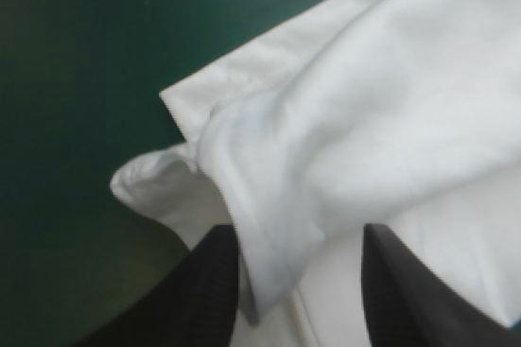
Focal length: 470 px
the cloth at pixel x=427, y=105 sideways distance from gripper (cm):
right by 5.2
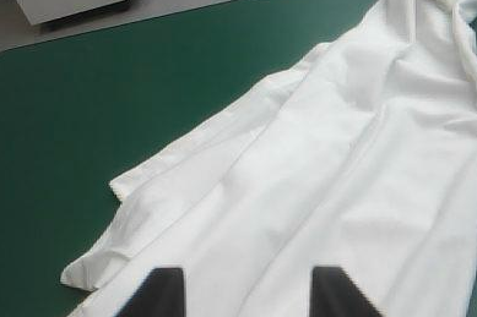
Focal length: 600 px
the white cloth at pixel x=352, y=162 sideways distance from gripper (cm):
right by 7.8
